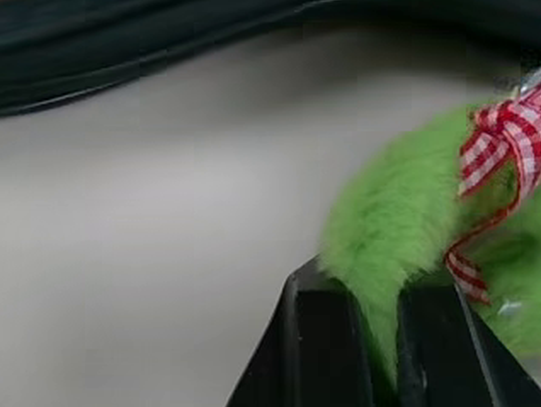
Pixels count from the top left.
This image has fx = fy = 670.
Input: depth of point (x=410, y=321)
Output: about 7.3 centimeters
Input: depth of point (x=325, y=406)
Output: about 6.5 centimeters
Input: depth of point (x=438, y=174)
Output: about 9.1 centimeters
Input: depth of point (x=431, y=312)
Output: about 7.4 centimeters
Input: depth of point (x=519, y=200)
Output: about 9.2 centimeters
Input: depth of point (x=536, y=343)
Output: about 10.5 centimeters
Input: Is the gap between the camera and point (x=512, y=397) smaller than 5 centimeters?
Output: no
